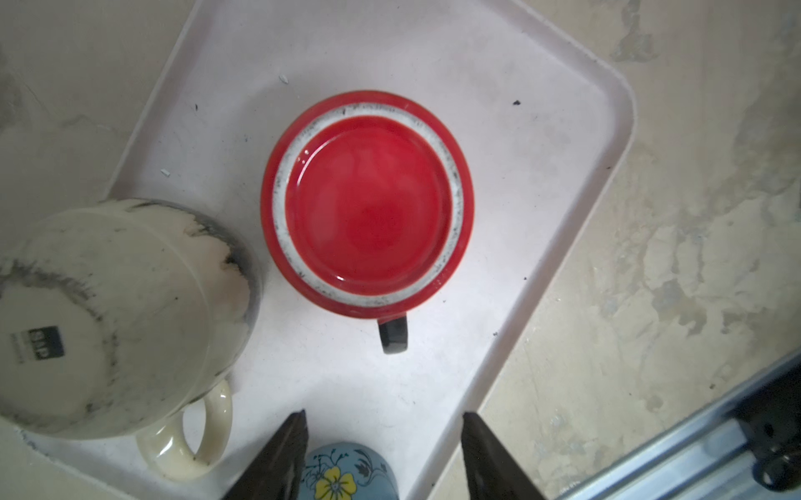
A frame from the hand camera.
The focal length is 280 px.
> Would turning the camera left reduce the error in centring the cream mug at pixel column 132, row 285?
Yes.
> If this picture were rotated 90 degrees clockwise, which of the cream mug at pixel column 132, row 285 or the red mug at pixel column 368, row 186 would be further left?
The cream mug.
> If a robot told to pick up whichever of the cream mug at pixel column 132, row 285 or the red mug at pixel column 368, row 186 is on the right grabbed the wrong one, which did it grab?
The cream mug.
